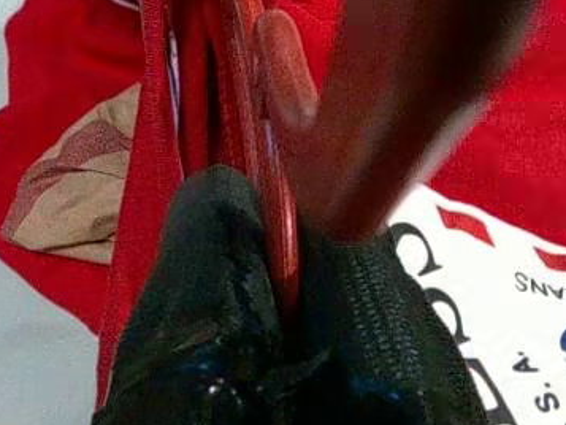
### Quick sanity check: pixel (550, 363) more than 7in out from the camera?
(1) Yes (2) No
1

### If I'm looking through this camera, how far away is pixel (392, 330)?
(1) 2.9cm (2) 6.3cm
2

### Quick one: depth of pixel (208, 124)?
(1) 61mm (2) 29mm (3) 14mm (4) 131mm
4

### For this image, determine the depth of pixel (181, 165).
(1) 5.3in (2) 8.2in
1

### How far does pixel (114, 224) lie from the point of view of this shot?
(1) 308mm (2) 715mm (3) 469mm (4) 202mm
4

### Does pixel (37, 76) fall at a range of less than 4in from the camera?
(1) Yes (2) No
2

